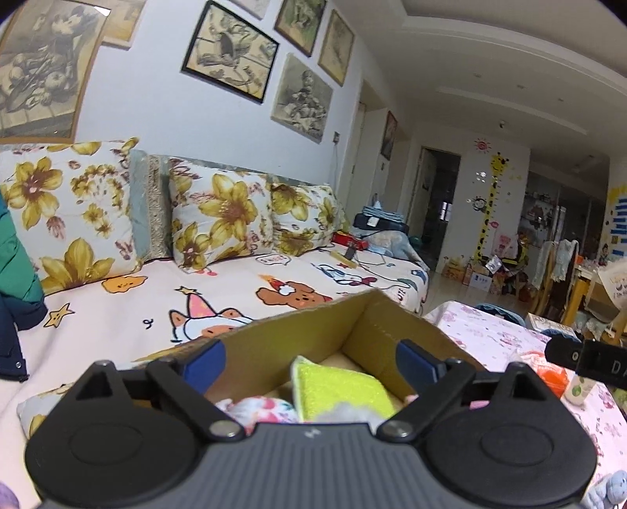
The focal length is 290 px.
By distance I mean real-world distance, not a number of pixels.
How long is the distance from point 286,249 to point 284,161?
0.57m

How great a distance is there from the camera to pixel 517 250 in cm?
308.2

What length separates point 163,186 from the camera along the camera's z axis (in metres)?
0.83

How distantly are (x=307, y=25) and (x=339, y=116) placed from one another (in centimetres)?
73.8

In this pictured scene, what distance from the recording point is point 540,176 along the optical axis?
10.335ft

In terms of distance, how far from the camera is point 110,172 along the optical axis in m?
0.57

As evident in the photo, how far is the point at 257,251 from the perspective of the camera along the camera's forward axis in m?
1.10

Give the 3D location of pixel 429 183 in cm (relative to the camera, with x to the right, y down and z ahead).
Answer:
(172.8, -135.0, 392.8)

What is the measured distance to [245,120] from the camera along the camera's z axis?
1.19 meters

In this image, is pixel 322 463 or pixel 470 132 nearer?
pixel 322 463

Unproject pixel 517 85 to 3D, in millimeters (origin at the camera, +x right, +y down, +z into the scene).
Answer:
(1794, -1656, 1676)

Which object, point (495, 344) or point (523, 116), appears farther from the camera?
point (523, 116)

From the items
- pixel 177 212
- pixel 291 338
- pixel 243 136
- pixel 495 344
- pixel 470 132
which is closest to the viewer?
pixel 291 338

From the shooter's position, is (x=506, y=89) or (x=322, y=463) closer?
(x=322, y=463)

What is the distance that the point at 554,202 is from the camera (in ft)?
10.25

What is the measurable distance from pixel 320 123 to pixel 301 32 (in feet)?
2.06

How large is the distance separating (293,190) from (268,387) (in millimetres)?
1168

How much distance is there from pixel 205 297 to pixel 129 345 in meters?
0.29

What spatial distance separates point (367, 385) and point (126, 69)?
109.5cm

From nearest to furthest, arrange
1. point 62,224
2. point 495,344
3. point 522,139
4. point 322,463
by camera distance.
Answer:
1. point 322,463
2. point 62,224
3. point 495,344
4. point 522,139

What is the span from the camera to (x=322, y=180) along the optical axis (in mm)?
1932

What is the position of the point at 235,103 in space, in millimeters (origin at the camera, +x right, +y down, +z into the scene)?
(-335, -760, 1109)

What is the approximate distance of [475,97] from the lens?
87.20 inches
